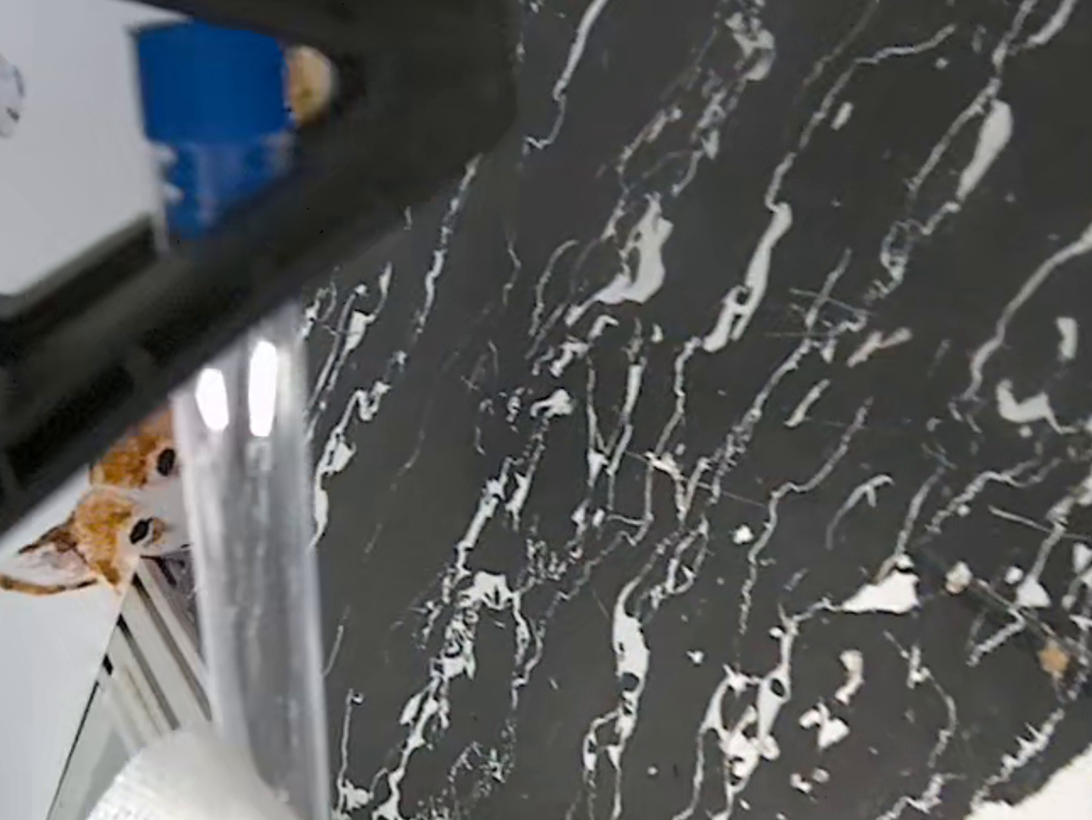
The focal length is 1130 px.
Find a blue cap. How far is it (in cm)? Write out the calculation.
Pixel: (212, 75)
Edges: (139, 88), (286, 75)
Span in pixels = √((286 - 139)² + (88 - 75)²) = 148 px
Real span ≈ 1.3 cm
Depth = focal length · real span / span in pixels = 1130 · 1.3 / 148 = 9.9 cm
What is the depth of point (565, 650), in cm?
44.2
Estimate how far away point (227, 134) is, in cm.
10.6
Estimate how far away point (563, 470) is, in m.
0.46
